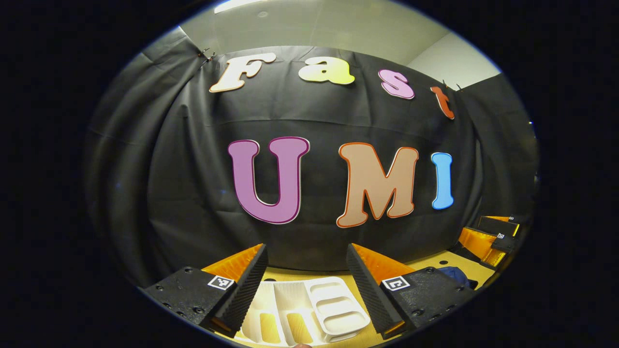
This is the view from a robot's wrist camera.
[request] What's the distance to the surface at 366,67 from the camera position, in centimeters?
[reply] 47.7 cm
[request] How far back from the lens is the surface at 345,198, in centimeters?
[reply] 46.9 cm
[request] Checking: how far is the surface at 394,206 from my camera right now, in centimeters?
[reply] 49.3 cm
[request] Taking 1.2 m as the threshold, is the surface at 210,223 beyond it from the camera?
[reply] no
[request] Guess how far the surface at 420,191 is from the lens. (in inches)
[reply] 20.2 in
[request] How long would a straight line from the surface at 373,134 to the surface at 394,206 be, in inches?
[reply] 11.6 in
